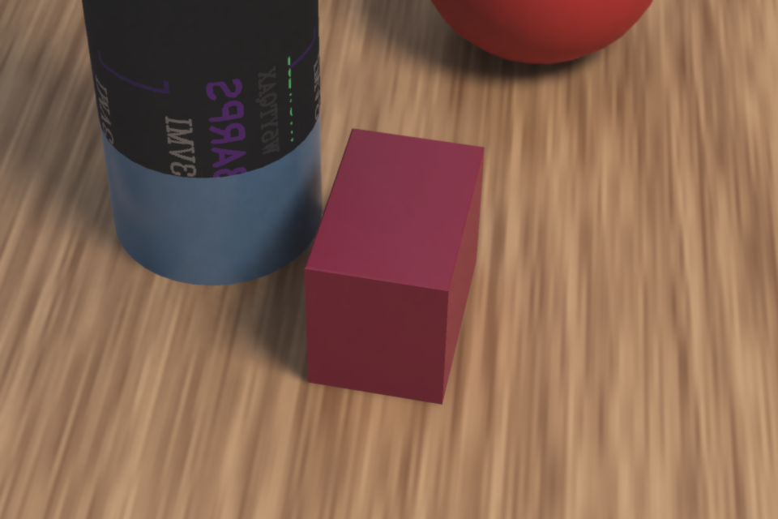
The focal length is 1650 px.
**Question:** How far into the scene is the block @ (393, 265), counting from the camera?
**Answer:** 402 mm

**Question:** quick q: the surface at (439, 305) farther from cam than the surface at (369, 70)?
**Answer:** no

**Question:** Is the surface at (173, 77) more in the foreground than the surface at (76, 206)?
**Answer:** yes

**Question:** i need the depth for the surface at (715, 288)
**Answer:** 459 mm

